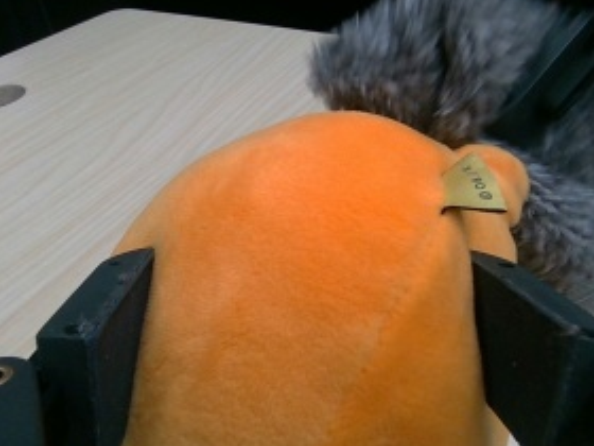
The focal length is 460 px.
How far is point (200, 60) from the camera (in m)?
0.44
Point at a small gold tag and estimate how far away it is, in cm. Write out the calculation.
Pixel: (474, 185)
Opposite edges: (444, 182), (497, 182)
Size in pixels = 497 - 444 = 53 px
Real size ~ 1.0 cm
Distance = focal length * real size / size in pixels = 460 * 1.0 / 53 = 8.7 cm
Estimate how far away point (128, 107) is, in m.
0.38
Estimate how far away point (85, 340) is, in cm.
6.4
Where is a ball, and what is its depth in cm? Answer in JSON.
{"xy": [312, 313], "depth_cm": 7.8}
